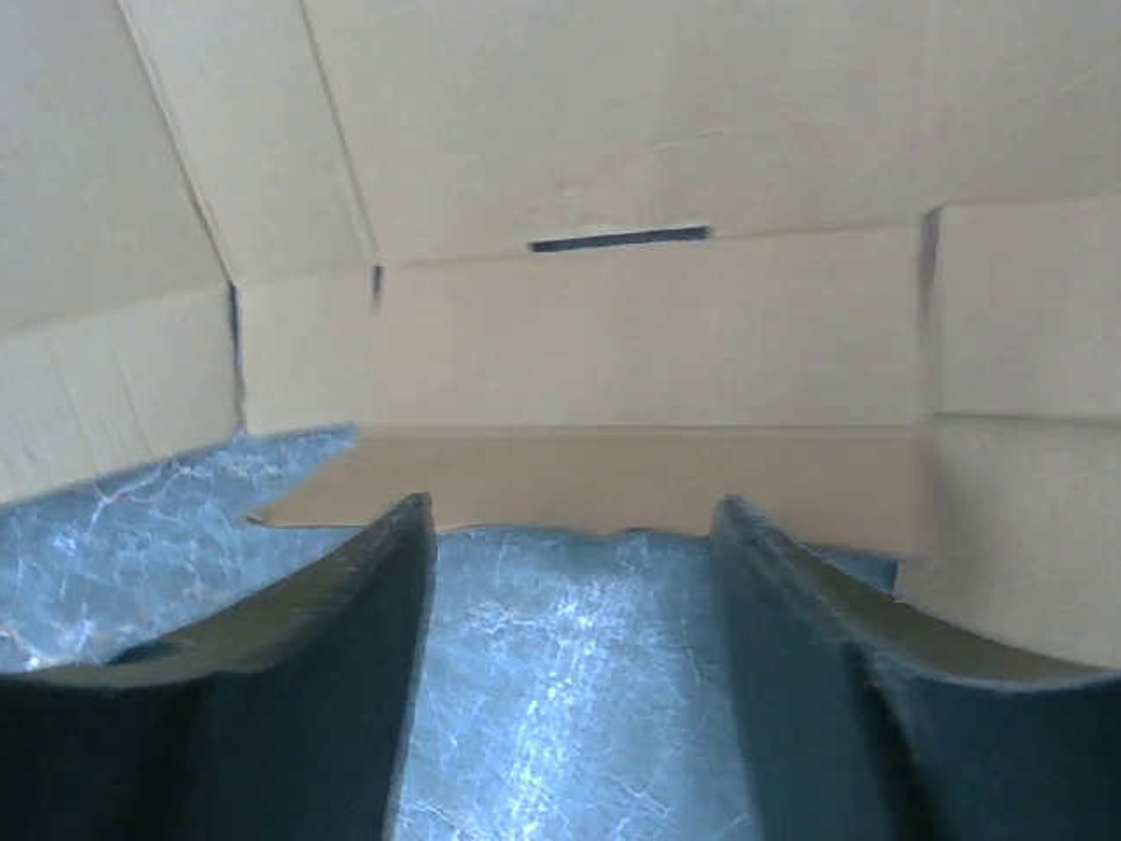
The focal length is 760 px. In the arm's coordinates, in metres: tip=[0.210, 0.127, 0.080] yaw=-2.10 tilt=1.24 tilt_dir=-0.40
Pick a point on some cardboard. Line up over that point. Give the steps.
Cardboard: pixel (575, 480)
Going straight down, the gripper lands at: (665, 560)
Error right in the picture ≈ -0.020 m
Error up in the picture ≈ 0.021 m
Picture right, in the arm's axes = (cos(yaw), sin(yaw)) = (cos(-2.10), sin(-2.10)) = (-0.505, -0.863)
Picture up, in the arm's axes = (-sin(yaw), cos(yaw)) = (0.863, -0.505)
Move = error right × picture right + error up × picture up = -0.020 × (-0.505, -0.863) + 0.021 × (0.863, -0.505) = (0.028, 0.007) m
Goal = tip + move = (0.210, 0.127) + (0.028, 0.007) = (0.238, 0.134) m
Length of the move = √(0.028² + 0.007²) = 0.029 m
Lined up before the move (within 0.02 m)? 0.029 ≥ 0.02, so no
